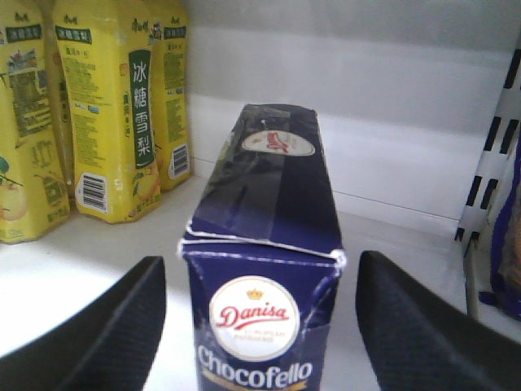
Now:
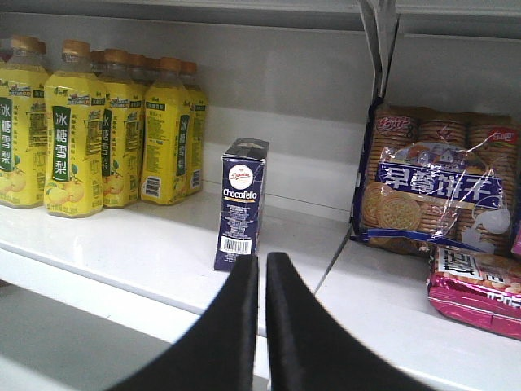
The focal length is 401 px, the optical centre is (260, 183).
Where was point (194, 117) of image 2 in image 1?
[163, 52]
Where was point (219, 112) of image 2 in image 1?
[214, 40]
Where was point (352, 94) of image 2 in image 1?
out of view
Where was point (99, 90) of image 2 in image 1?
out of view
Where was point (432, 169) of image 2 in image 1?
out of view
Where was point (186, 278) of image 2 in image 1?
out of view
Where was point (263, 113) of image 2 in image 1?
[295, 38]
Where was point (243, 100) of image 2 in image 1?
[257, 13]
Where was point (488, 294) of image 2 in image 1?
out of view
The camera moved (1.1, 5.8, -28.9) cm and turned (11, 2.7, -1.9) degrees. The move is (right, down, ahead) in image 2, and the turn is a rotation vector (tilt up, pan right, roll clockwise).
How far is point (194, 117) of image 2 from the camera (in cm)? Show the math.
In image 1: (163, 52)
Lens distortion: small
Without the rotation = (163, 52) rotated by (-11, -2.7, 1.9) degrees = (150, 129)
Disparity in x = 150 - 194 = -44 px
Pixels from centre = 150 - 260 = -110 px
Depth = (focal length · move right - pixels from centre · move ahead) / disparity = (401 · 1.1 - (-110) · (-28.9)) / (-44) = (441.1 - 3179) / (-44) = -2737.9 / (-44) = 62.2 cm
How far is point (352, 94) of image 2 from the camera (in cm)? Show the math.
In image 1: out of view, so can't triangulate
Estimated depth ≈ 59.4 cm
